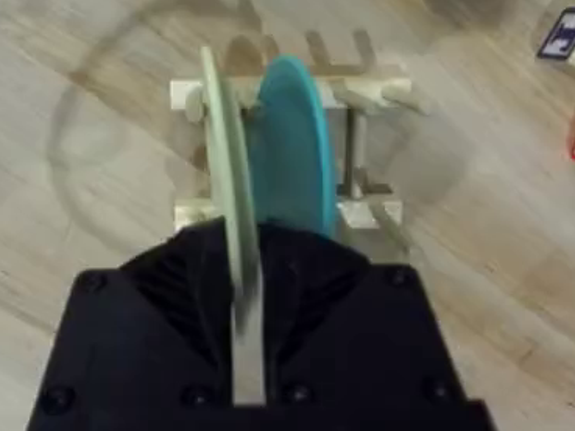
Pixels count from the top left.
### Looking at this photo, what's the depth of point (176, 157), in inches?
Its depth is about 12 inches.

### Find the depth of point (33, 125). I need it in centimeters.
Approximately 29 centimeters.

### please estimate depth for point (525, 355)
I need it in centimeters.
39 centimeters from the camera.

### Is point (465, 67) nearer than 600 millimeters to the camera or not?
yep

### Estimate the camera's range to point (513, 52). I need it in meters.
About 0.32 meters from the camera.

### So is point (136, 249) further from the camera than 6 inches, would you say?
yep

